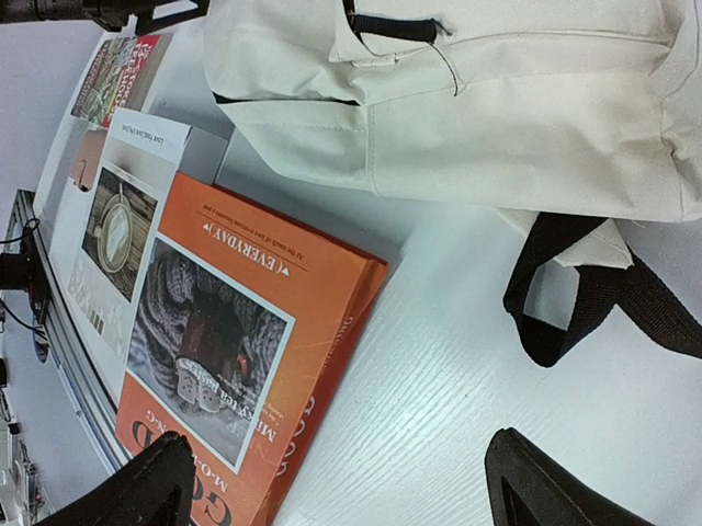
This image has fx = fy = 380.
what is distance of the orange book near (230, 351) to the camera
I'd estimate 0.244 metres.
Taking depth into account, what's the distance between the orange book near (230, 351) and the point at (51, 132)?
Somewhere around 0.636 metres.
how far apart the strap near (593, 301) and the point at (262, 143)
Somewhere around 0.217 metres.
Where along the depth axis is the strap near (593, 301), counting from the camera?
Looks like 0.162 metres.
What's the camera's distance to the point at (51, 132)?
The point at (51, 132) sits about 0.535 metres away.
